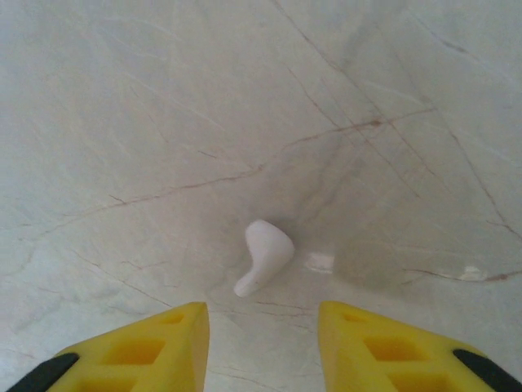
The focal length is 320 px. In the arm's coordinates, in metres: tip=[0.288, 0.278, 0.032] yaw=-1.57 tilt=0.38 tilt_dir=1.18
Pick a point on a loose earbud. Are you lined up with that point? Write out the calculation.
Loose earbud: at (263, 256)
Spot straight below the gripper: (282, 279)
Offset right in the picture ≈ -0.006 m
Offset up in the picture ≈ 0.011 m
Picture right, in the arm's axes = (cos(yaw), sin(yaw)) = (cos(-1.57), sin(-1.57)) = (0.001, -1.000)
Picture up, in the arm's axes = (-sin(yaw), cos(yaw)) = (1.000, 0.001)
Move = offset right * picture right + offset up * picture up = -0.006 * (0.001, -1.000) + 0.011 * (1.000, 0.001) = (0.011, 0.006) m
New position = tip + move = (0.288, 0.278) + (0.011, 0.006) = (0.299, 0.284) m
Length of the move = sqrt(0.011^2 + 0.006^2) = 0.013 m
Lined up (within 0.02 m)? 0.013 < 0.02, so yes
